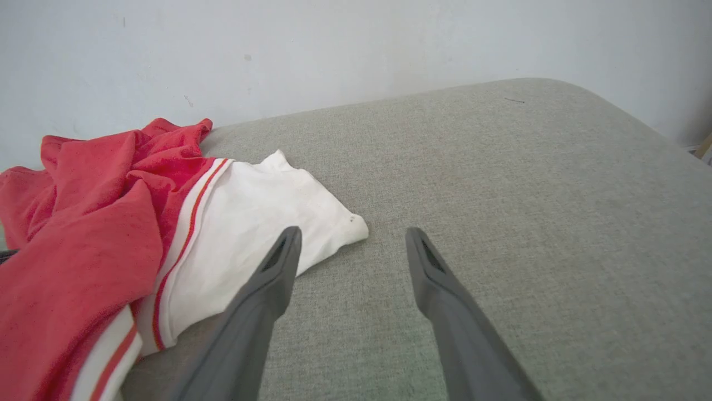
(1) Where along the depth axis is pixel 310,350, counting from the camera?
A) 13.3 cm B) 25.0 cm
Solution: A) 13.3 cm
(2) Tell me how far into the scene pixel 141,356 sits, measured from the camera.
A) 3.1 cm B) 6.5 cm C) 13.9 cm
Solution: C) 13.9 cm
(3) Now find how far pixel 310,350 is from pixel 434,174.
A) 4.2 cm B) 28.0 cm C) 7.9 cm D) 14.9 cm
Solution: D) 14.9 cm
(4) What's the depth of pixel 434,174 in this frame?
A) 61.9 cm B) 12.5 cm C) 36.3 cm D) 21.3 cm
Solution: D) 21.3 cm
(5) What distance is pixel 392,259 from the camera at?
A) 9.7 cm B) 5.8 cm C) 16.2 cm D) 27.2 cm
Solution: C) 16.2 cm
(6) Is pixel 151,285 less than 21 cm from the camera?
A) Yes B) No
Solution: A) Yes
